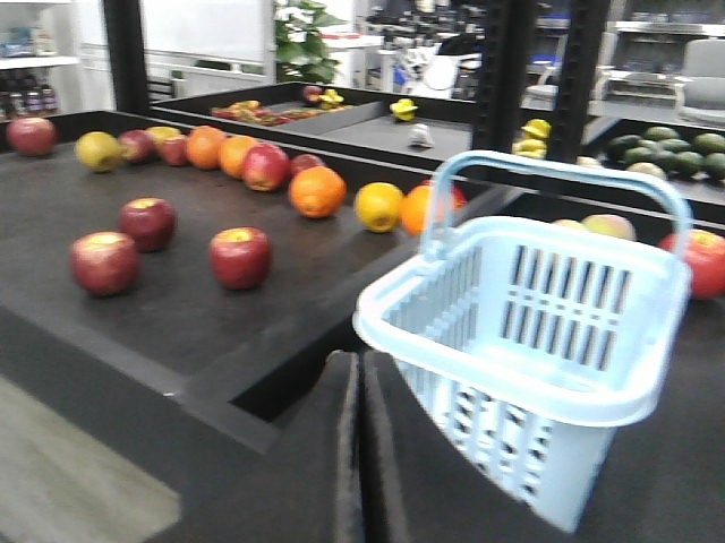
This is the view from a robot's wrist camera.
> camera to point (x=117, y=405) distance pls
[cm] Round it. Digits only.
48
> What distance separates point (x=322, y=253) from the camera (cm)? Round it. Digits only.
86
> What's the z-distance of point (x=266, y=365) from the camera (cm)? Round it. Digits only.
47
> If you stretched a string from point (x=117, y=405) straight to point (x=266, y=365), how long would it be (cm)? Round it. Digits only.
13
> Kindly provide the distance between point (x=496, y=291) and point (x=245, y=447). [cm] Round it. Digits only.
32
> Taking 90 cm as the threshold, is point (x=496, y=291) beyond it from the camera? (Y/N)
N.
